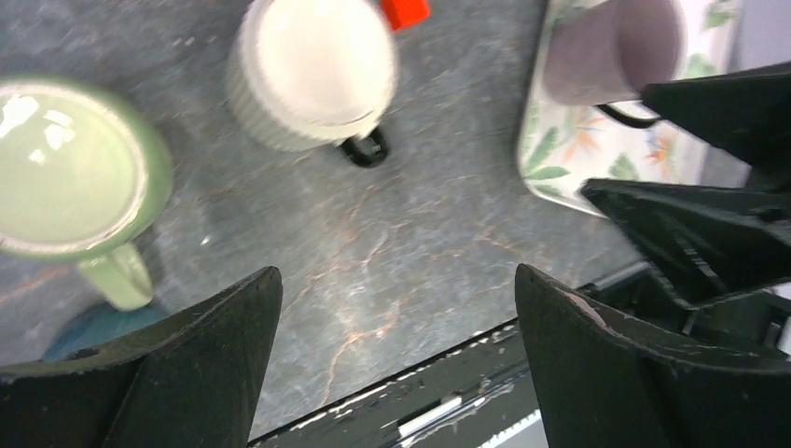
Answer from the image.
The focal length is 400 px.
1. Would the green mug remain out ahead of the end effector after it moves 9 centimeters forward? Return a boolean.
false
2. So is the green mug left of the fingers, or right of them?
left
